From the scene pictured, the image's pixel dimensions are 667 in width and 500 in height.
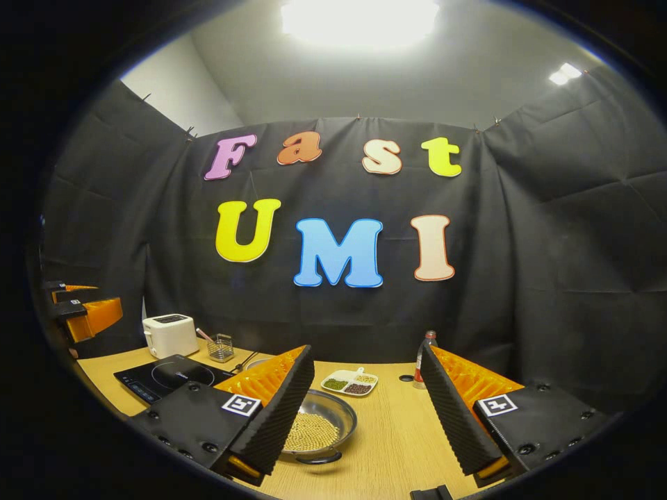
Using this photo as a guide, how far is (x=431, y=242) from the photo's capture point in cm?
83.7

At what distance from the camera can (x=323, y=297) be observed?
87.2 cm

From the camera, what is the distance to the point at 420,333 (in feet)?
2.561

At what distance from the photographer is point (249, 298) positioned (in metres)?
0.904

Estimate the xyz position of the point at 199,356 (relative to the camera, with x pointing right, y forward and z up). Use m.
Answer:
(-0.546, 0.661, -0.452)

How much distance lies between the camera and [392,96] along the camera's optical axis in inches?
58.20

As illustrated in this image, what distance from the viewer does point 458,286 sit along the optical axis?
788 millimetres

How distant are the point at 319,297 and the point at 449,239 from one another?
595 mm

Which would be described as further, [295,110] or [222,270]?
[295,110]

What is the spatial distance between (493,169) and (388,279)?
2.622 ft

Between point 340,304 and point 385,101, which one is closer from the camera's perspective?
point 340,304

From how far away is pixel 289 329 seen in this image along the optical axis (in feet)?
2.851

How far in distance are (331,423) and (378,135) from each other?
1338 millimetres

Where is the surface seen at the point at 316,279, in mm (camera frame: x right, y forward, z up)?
(-69, 882, -132)

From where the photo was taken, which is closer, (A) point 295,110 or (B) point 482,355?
(B) point 482,355

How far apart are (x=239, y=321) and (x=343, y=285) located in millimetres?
505

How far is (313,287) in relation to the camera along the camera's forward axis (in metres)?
0.884

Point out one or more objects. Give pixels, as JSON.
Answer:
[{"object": "small wire basket", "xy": [220, 346]}, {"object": "bottle", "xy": [420, 360]}, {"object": "pot", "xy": [322, 427]}, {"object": "induction cooktop", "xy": [163, 378]}, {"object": "white toaster", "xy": [170, 335]}, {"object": "wooden table", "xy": [403, 430]}]
